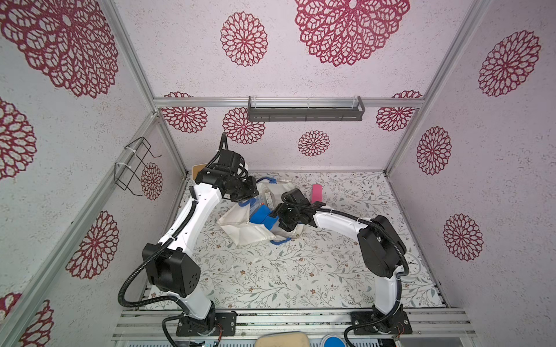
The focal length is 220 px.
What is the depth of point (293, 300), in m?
0.812
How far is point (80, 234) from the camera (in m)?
0.584
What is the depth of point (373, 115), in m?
1.017
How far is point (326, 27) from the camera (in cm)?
75.3
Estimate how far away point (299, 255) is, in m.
0.929
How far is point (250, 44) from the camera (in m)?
0.793
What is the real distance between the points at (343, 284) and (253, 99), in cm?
84.8
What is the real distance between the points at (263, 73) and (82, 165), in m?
0.693
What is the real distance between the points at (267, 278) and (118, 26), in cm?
104.4
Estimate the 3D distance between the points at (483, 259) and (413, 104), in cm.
66.2
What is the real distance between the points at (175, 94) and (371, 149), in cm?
99.8
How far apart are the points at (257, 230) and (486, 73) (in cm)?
93.2
